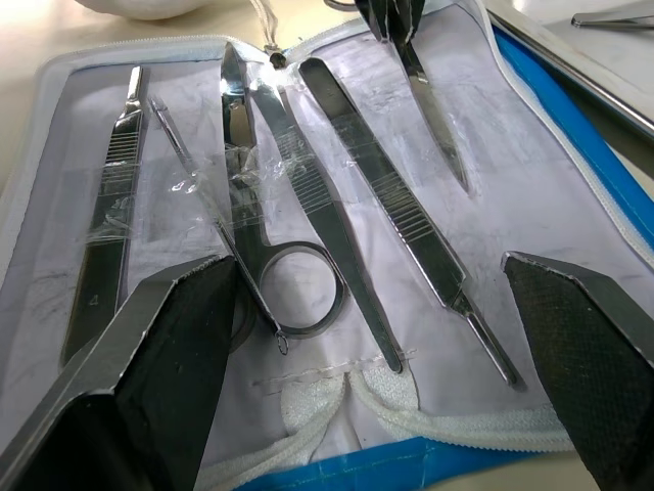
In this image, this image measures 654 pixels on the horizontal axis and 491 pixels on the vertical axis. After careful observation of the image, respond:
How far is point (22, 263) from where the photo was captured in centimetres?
11.0

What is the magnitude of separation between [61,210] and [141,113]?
4.7cm

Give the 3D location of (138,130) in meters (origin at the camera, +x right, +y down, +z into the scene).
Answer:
(-0.066, -0.040, 0.142)

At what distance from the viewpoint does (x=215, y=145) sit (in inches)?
5.31

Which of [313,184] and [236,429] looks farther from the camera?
[313,184]

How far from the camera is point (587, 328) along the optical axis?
69 mm

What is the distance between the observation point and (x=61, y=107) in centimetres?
14.7

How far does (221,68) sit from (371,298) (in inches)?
4.34

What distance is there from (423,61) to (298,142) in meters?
0.063

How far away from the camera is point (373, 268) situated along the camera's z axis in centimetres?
10.9

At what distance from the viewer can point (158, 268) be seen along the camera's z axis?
109mm

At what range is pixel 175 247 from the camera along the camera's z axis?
4.45 inches

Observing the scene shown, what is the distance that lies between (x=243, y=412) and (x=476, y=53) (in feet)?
0.490

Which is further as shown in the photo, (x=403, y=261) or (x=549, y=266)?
(x=403, y=261)

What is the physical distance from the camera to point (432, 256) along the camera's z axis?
0.108 meters

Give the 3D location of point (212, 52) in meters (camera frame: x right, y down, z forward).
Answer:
(-0.047, -0.078, 0.166)

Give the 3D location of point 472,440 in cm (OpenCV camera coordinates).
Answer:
(3.0, 4.0, 8.2)

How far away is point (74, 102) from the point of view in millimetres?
149

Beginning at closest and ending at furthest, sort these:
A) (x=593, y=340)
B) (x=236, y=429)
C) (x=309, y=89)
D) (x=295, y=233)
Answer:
(x=593, y=340), (x=236, y=429), (x=295, y=233), (x=309, y=89)

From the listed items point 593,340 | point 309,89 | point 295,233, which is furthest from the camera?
point 309,89

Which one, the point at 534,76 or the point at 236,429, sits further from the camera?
the point at 534,76

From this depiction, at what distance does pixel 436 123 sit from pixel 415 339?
0.249 feet
